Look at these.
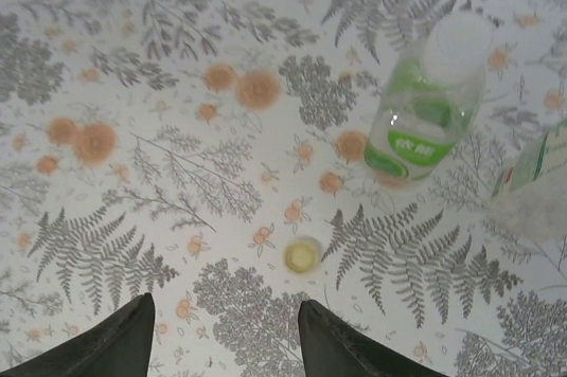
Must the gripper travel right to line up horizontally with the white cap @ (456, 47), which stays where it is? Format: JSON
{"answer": true}
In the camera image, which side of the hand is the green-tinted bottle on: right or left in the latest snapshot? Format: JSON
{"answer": "right"}
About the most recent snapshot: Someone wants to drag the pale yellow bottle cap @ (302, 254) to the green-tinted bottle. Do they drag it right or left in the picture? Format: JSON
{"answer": "right"}
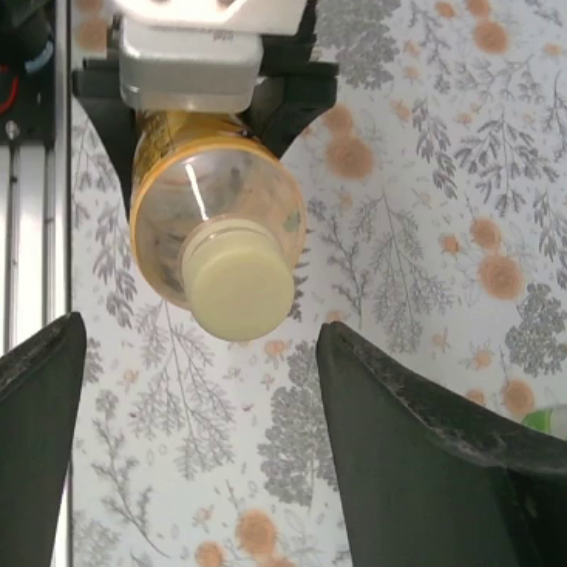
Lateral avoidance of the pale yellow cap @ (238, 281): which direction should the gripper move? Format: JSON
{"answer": "left"}
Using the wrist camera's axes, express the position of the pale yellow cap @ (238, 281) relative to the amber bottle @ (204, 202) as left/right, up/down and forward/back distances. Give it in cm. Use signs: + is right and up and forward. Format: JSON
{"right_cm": 0.9, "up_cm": -2.4, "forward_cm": -2.6}
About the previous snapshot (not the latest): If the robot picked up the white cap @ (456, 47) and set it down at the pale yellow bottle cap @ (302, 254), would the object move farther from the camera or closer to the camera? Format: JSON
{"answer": "farther"}
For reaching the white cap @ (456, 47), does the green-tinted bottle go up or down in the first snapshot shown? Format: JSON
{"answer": "up"}
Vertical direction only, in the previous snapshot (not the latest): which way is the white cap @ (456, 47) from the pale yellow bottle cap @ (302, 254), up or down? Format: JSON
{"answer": "up"}
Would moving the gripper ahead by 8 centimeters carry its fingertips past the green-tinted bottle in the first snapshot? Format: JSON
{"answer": false}
